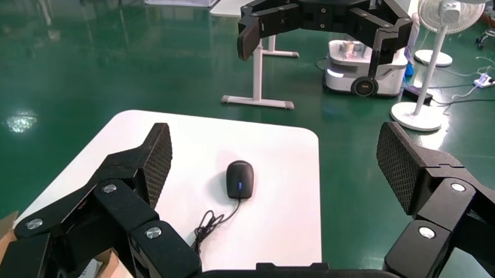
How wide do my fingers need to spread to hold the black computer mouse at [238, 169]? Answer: 5.6 cm
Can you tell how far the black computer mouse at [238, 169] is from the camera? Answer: 67.5 cm
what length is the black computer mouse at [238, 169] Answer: 7.9 cm
